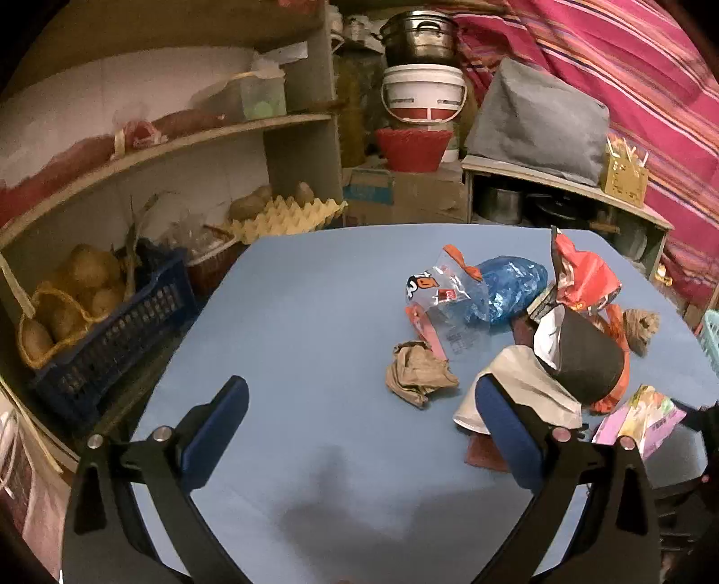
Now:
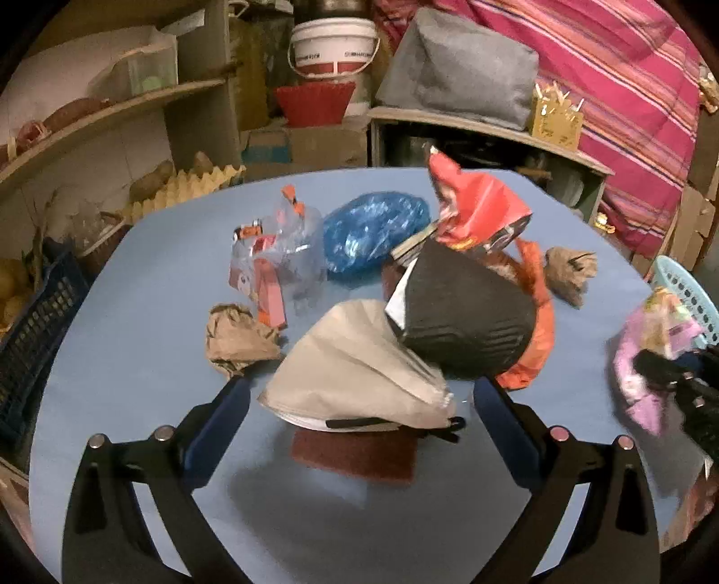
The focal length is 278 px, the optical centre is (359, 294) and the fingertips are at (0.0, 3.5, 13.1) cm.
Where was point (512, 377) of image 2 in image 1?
[603, 404]
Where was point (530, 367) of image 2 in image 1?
[615, 398]
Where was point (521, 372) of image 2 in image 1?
[608, 401]
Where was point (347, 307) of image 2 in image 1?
[513, 351]
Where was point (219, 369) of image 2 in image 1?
[403, 392]
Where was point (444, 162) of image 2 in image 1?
[566, 242]
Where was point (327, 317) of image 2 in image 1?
[500, 357]
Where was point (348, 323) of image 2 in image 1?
[516, 362]
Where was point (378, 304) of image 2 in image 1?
[527, 349]
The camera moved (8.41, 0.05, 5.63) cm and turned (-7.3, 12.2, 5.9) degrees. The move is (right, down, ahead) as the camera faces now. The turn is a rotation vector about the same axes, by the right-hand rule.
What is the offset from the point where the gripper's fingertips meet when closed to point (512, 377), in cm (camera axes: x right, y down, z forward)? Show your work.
Match in image 1: (603, 404)
Lens distortion: too large to triangulate
Estimated depth: about 14.8 cm
Right of the camera: about 9.4 cm
Down from the camera: about 5.1 cm
From the fingertips = (right, down, depth) - fingertips = (9.4, 5.1, 14.8) - (0.0, 3.5, 13.1) = (9.4, 1.6, 1.7) cm
If I closed now, would that point be between the fingertips? no
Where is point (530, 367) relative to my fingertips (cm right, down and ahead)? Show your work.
Match in image 1: (615, 398)
Lens distortion: too large to triangulate
Estimated depth: about 14.4 cm
Right of the camera: about 10.6 cm
Down from the camera: about 4.5 cm
From the fingertips = (right, down, depth) - fingertips = (10.6, 4.5, 14.4) - (0.0, 3.5, 13.1) = (10.6, 1.0, 1.3) cm
If I closed now, would that point be between the fingertips? no
